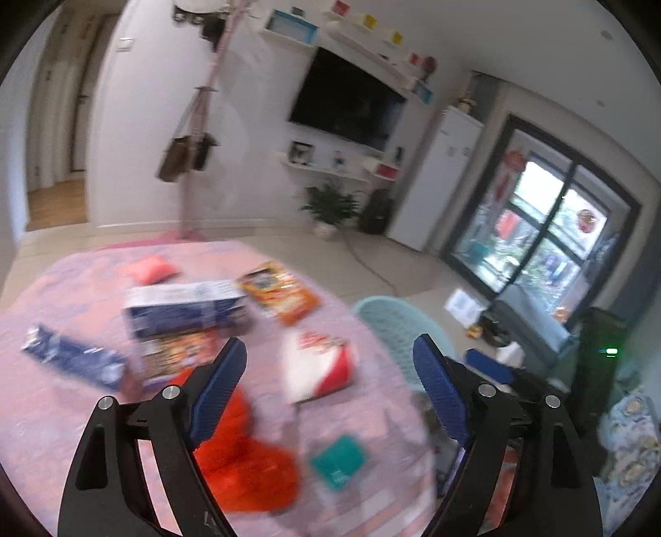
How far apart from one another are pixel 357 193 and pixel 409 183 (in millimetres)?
763

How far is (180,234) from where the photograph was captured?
1.445m

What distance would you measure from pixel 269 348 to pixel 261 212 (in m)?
1.832

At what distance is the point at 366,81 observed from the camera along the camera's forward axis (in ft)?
5.201

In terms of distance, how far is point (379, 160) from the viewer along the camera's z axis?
85.38 inches

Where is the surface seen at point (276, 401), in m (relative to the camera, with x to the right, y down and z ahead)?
(-0.055, 0.130, 0.232)

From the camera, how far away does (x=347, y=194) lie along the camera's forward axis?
93.11 inches

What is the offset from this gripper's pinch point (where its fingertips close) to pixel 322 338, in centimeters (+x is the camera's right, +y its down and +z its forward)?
(-0.8, 3.6, 14.7)

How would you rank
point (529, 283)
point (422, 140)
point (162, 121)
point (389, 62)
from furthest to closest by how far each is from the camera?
point (529, 283), point (422, 140), point (389, 62), point (162, 121)

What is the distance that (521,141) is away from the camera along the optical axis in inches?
86.61

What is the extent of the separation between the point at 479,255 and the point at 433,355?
388.0 cm

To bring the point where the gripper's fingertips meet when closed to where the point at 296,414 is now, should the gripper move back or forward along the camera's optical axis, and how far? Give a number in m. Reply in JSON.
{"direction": "forward", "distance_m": 0.097}

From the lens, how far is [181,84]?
0.969m

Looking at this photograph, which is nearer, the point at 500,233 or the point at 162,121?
the point at 162,121

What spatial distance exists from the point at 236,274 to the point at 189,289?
119 millimetres

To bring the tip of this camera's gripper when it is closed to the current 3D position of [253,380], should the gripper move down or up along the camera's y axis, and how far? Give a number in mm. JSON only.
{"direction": "down", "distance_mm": 77}

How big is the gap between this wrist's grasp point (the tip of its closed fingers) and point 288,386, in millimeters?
139

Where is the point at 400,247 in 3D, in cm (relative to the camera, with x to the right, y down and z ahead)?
(81.2, -30.6, 282.5)

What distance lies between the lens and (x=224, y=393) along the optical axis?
0.084 meters

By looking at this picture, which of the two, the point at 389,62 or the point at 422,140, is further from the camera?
the point at 422,140

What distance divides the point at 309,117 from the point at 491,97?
92.17 inches

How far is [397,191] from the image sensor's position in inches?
108.16

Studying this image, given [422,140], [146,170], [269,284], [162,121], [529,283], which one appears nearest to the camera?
[269,284]

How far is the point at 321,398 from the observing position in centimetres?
25.2

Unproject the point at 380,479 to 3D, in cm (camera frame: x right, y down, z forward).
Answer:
(5.0, 20.5, 18.8)

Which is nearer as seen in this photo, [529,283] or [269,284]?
[269,284]

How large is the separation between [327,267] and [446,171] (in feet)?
5.510
